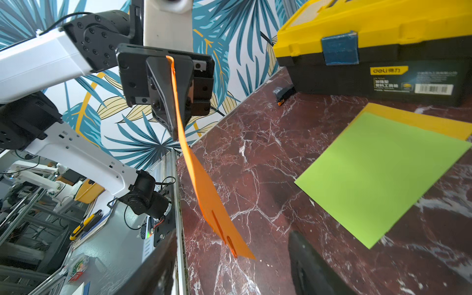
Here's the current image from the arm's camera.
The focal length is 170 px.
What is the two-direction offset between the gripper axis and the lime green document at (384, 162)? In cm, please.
26.3 centimetres right, 6.5 centimetres down

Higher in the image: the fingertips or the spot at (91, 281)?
the fingertips

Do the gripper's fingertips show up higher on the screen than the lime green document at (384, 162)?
no

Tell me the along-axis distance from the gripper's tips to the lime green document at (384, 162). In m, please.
0.184 metres

